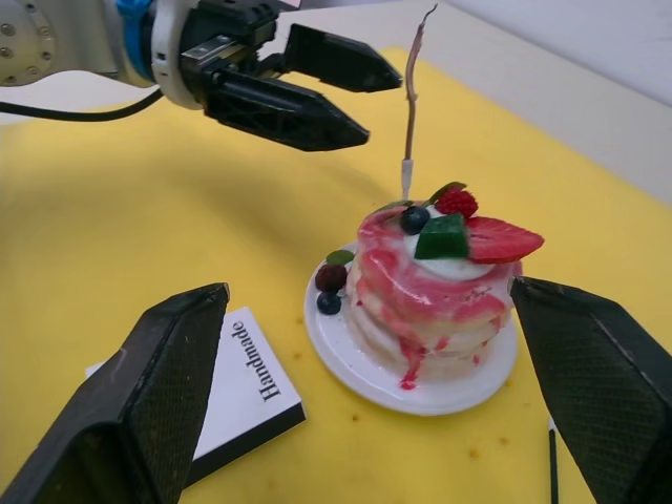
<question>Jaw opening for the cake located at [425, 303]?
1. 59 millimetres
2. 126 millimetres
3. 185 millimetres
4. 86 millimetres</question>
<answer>4</answer>
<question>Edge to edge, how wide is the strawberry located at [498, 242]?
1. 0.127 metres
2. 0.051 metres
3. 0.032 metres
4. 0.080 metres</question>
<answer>3</answer>
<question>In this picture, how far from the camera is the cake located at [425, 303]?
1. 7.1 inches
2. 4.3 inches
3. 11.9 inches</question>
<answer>1</answer>
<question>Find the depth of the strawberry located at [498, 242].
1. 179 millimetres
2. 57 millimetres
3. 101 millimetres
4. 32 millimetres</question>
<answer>1</answer>
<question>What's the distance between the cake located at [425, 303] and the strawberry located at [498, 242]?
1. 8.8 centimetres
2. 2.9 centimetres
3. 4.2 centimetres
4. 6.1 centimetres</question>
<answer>3</answer>
